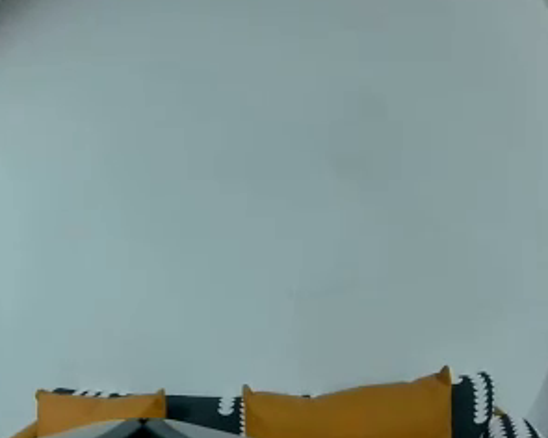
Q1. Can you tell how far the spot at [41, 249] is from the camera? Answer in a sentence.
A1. Looking through the camera, the spot at [41, 249] is about 853 mm away.

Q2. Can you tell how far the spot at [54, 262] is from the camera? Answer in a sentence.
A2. Looking through the camera, the spot at [54, 262] is about 850 mm away.

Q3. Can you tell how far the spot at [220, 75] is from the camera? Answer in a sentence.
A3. Looking through the camera, the spot at [220, 75] is about 904 mm away.

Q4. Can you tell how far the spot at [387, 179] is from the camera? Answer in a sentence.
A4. Looking through the camera, the spot at [387, 179] is about 860 mm away.

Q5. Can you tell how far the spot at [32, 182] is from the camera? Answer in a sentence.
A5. Looking through the camera, the spot at [32, 182] is about 879 mm away.

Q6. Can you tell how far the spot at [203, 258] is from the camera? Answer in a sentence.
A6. Looking through the camera, the spot at [203, 258] is about 857 mm away.

